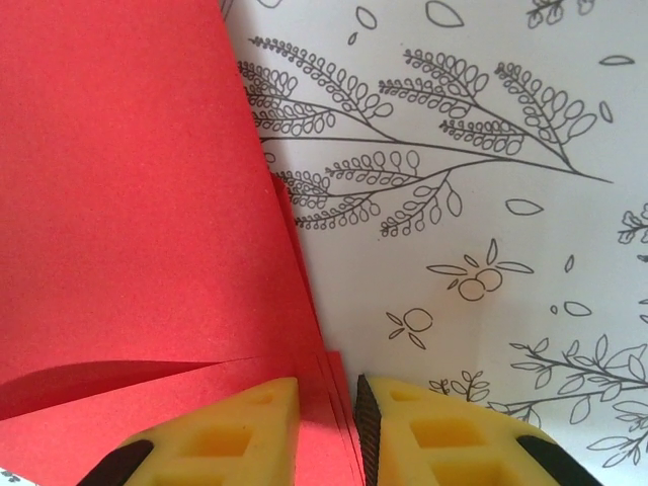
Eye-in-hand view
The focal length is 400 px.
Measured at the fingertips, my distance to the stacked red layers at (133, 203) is 6.2 cm.
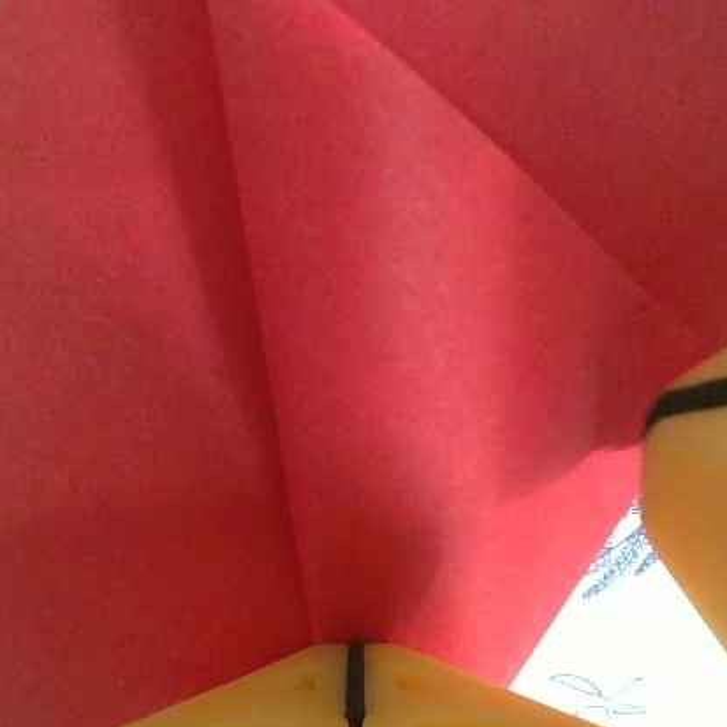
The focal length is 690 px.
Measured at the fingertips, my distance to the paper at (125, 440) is 4.5 cm.
